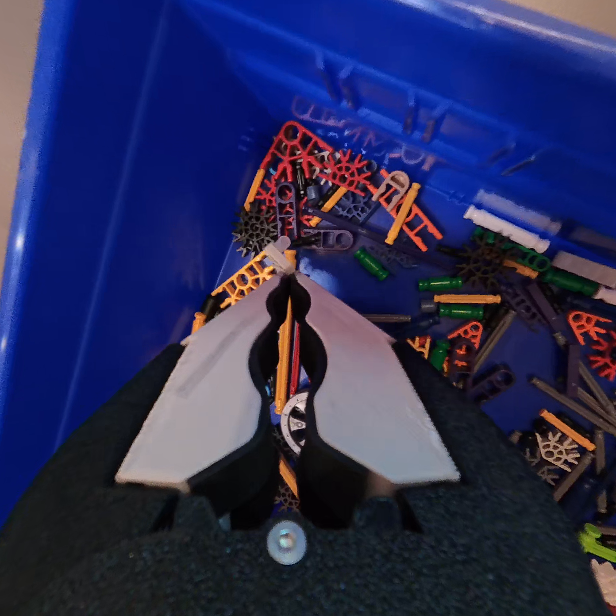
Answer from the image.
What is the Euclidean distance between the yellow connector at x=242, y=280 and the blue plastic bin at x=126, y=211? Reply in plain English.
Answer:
The straight-line distance between the yellow connector at x=242, y=280 and the blue plastic bin at x=126, y=211 is 7.5 cm.
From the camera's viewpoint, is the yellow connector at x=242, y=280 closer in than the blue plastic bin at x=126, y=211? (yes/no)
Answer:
no
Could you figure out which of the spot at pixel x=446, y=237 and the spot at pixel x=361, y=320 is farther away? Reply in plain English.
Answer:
Out of the spot at pixel x=446, y=237 and the spot at pixel x=361, y=320, the one further from the camera is the spot at pixel x=446, y=237.
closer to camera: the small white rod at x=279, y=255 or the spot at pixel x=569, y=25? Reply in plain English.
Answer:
Weighing the small white rod at x=279, y=255 against the spot at pixel x=569, y=25 for camera distance, the nearer is the spot at pixel x=569, y=25.
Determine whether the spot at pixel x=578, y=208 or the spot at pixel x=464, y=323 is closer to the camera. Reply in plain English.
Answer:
For the spot at pixel x=578, y=208 versus the spot at pixel x=464, y=323, closer to the camera is the spot at pixel x=578, y=208.
